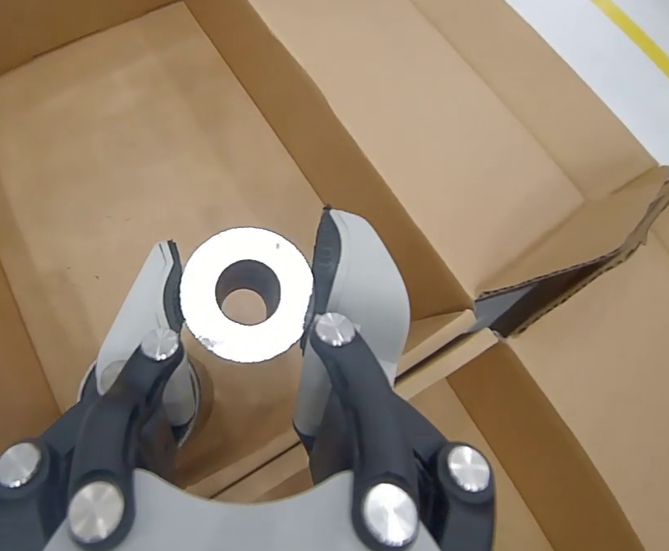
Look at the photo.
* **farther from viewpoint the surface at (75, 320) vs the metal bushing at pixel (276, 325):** surface at (75, 320)
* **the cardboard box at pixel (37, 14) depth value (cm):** 22
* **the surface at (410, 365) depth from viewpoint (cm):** 18
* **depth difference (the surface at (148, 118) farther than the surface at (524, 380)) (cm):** 5
